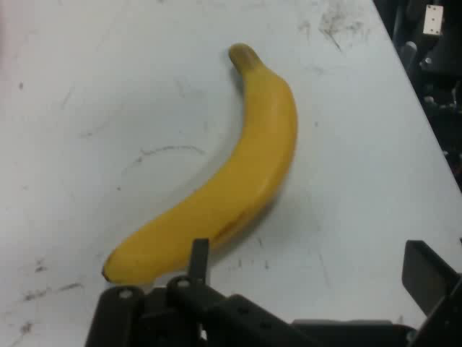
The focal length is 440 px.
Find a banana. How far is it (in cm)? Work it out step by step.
Location: (214, 213)
Endpoints: (164, 273), (278, 76)
Span in pixels = sqrt((278 - 164)^2 + (273 - 76)^2) = 228 px
Real span: about 15.2 cm
Depth = focal length * real span / span in pixels = 440 * 15.2 / 228 = 29.3 cm
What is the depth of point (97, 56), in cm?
35.8
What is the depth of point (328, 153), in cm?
31.8
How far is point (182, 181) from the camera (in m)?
0.329
